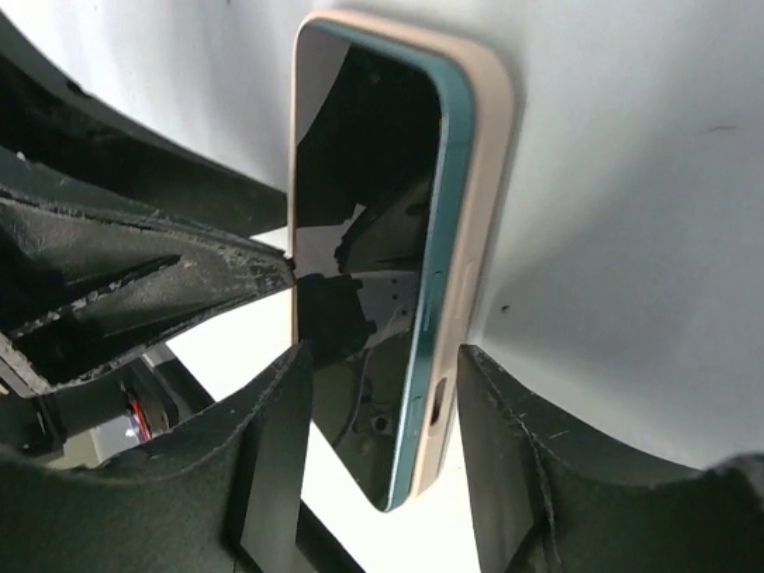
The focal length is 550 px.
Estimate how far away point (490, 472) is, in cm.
10.0
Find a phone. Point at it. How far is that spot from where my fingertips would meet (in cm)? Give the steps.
Where the fingertips would meet: at (384, 354), depth: about 14.9 cm
Phone: at (403, 109), depth: about 12.4 cm
Forward = object depth - fingertip depth = 12.4 - 14.9 = -2.5 cm
Right of the fingertips: about 0.4 cm
Down from the fingertips: about -5.8 cm
Straight-line distance = sqrt(forward^2 + right^2 + down^2) = sqrt((-2.5)^2 + 0.4^2 + (-5.8)^2) = 6.3 cm
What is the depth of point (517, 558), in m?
0.080
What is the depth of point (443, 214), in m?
0.125
